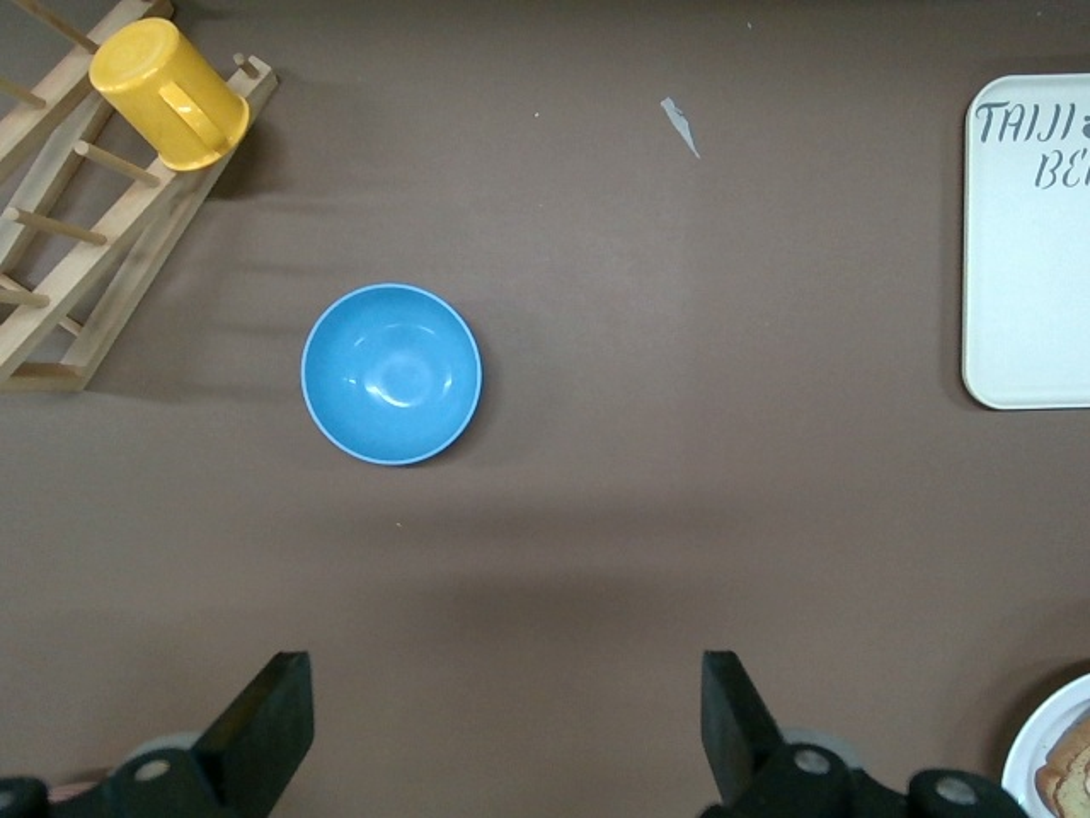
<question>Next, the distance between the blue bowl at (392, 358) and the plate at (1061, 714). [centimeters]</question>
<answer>Roughly 62.3 centimeters</answer>
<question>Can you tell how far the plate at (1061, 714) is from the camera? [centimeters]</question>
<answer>Roughly 54.2 centimeters</answer>
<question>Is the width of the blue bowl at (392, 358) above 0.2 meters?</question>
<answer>No</answer>
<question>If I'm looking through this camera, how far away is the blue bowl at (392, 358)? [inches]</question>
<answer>Roughly 20.9 inches</answer>
